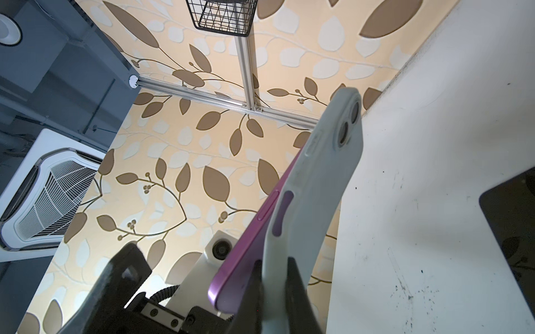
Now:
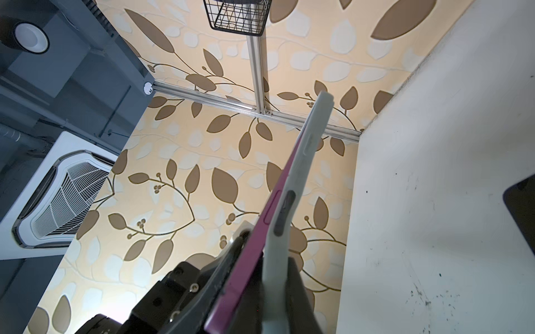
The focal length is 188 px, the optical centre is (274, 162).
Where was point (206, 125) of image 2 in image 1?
[195, 122]
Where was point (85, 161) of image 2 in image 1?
[70, 160]
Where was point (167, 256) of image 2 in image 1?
[159, 256]
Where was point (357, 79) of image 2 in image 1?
[347, 76]
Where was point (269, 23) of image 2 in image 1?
[256, 19]
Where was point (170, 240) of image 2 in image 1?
[162, 240]
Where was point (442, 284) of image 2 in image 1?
[423, 280]
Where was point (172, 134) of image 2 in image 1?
[160, 132]
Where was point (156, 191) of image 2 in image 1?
[146, 191]
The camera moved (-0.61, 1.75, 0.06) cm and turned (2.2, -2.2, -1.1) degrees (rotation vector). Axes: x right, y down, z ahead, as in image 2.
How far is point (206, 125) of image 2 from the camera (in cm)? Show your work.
In image 1: (195, 122)
Lens distortion: small
With the camera's turn undone = (195, 122) rotated by (-2.2, 2.2, 1.1) degrees = (205, 129)
Parallax in y = 129 - 125 = 4 px, too small to triangulate
Estimated depth ≈ 83.5 cm
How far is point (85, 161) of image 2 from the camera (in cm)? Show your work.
In image 1: (70, 160)
Lens distortion: small
With the camera's turn undone = (70, 160) rotated by (-2.2, 2.2, 1.1) degrees = (85, 163)
Parallax in y = 163 - 161 = 2 px, too small to triangulate
Estimated depth ≈ 177.0 cm
